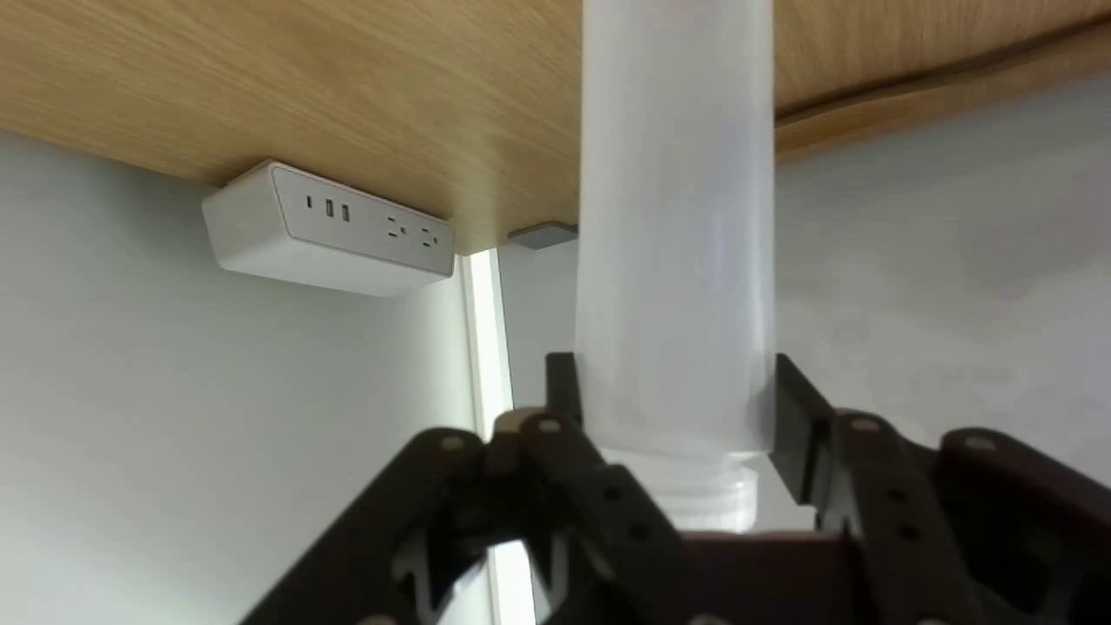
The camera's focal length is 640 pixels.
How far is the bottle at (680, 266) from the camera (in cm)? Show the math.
True span ≈ 4.6 cm
Endpoints: (578, 266), (773, 266)
Apparent span = 773 - 578 = 195 px
Distance from the camera = focal length * true span / apparent span = 640 * 4.6 / 195 = 15.1 cm
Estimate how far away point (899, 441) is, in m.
0.121
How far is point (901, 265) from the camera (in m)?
0.517
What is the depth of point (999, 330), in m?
0.489
